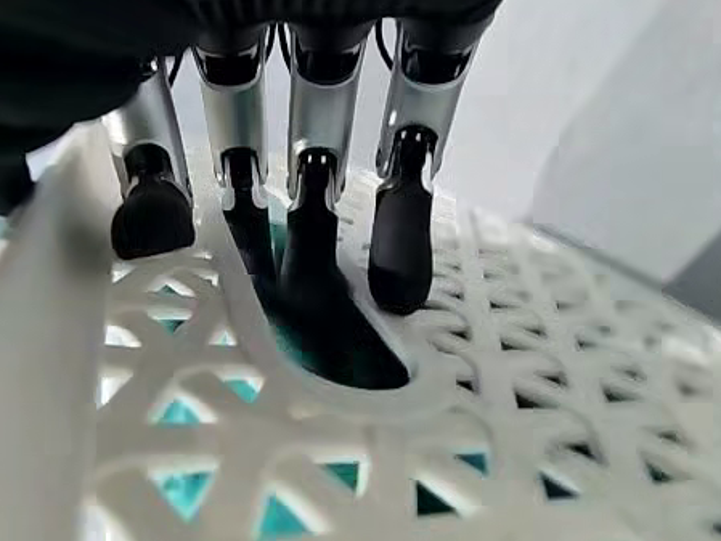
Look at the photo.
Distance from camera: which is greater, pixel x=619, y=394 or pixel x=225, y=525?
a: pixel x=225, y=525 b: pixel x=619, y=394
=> b
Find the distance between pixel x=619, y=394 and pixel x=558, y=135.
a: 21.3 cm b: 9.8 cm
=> a
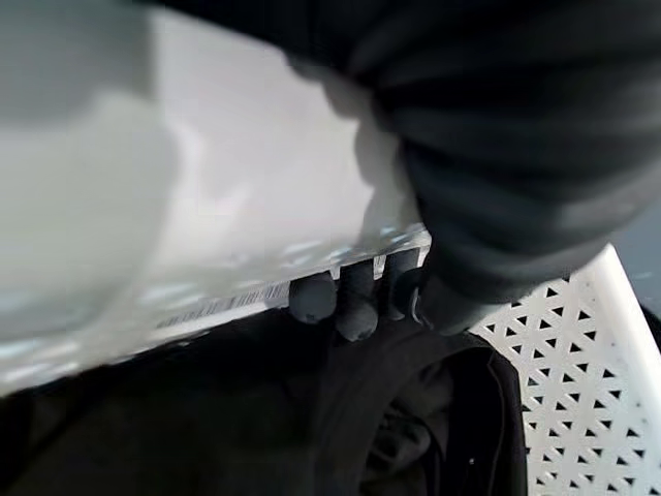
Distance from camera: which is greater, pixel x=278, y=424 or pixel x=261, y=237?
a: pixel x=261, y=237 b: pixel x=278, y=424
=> b
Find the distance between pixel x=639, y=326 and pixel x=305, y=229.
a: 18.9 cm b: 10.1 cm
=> a
